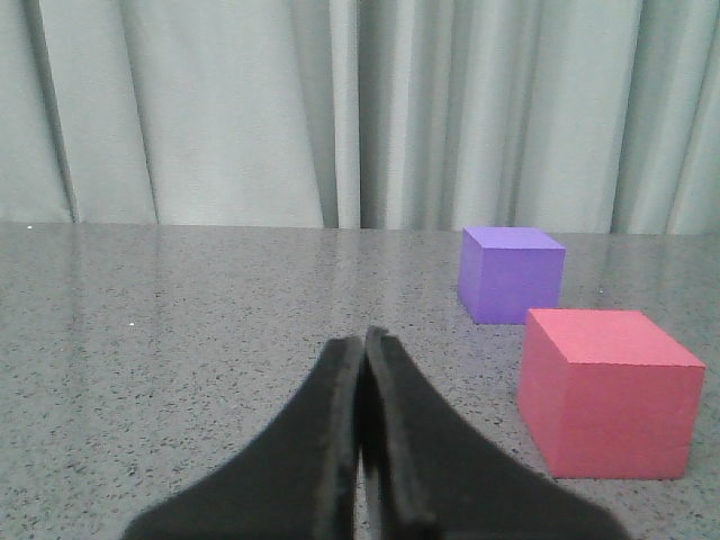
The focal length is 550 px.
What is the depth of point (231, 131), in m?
0.63
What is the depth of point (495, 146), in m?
0.65
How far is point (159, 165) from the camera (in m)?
0.65
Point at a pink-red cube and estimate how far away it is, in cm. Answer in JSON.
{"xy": [609, 393], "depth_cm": 24.1}
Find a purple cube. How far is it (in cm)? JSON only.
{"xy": [511, 272], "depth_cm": 40.1}
